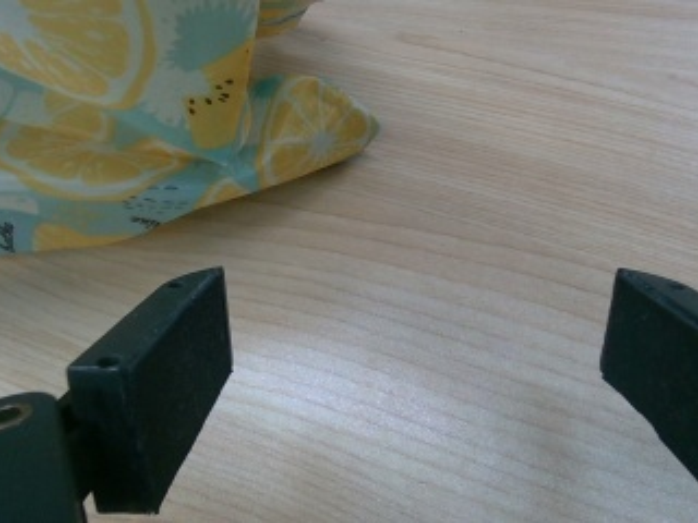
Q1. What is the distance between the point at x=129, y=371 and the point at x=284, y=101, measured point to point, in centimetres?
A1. 12.4 centimetres.

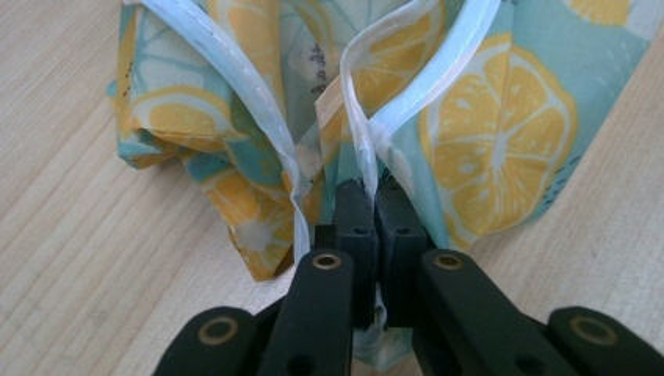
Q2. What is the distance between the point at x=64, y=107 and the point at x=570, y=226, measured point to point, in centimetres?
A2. 19.7 centimetres.

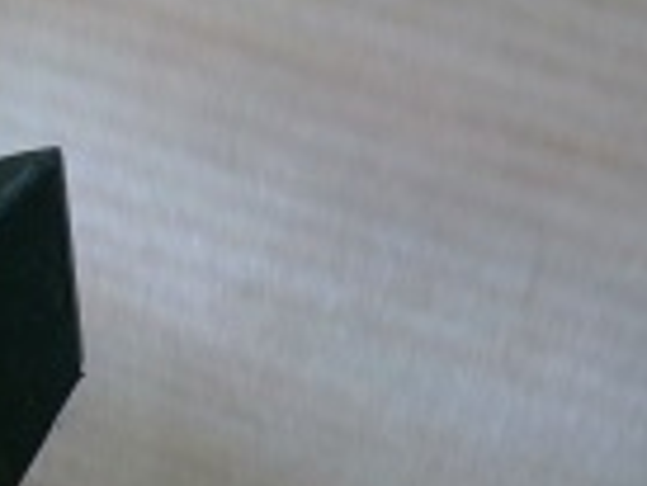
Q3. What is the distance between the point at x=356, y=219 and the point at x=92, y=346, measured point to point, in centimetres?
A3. 3.5 centimetres.

